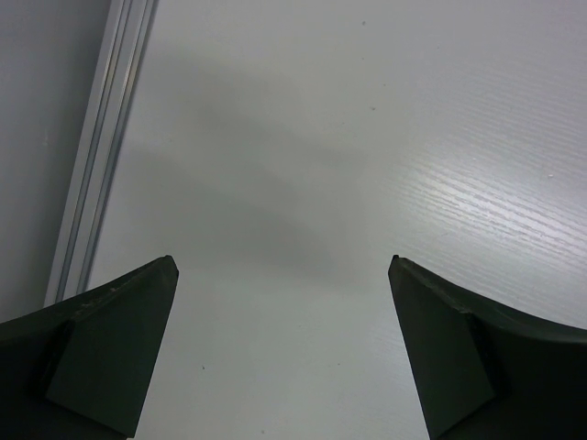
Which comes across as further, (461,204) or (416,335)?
(461,204)

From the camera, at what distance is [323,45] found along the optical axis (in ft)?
0.750

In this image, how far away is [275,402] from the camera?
27.6 cm

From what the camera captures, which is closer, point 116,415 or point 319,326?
point 116,415

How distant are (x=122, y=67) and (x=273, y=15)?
0.394 feet

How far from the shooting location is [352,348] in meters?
0.259

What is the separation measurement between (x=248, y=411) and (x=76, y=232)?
0.213m

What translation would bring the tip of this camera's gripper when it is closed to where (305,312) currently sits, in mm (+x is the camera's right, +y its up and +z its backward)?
(13, -48, -111)

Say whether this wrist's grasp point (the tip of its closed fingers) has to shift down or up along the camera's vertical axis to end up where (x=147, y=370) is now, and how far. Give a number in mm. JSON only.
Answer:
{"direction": "down", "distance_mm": 32}

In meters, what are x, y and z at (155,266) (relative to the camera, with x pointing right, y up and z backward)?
(-0.052, -0.017, -0.131)

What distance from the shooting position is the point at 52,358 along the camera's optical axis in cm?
7.5

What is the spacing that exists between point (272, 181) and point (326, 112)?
0.058 meters

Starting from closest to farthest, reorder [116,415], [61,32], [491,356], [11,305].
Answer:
[491,356] < [116,415] < [61,32] < [11,305]

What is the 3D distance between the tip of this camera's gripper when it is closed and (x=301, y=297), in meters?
0.116

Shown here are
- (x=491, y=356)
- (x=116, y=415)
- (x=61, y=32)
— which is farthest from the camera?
(x=61, y=32)

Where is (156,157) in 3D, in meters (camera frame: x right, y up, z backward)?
(-0.102, 0.046, -0.259)

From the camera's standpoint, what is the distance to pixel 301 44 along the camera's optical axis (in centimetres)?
23.1

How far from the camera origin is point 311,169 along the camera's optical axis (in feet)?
0.796

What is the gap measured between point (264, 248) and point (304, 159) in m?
0.069

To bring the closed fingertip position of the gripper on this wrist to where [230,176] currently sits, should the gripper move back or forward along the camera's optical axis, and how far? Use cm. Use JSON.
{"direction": "forward", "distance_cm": 10.3}

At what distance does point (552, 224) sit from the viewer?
0.737 feet

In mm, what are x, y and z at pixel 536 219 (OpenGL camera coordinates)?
(152, 1, -226)

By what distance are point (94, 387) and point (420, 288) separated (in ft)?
0.311

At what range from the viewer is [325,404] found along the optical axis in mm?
269

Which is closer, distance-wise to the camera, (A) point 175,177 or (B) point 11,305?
(A) point 175,177

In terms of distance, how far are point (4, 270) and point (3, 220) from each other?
5.6cm

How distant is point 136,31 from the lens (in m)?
0.253
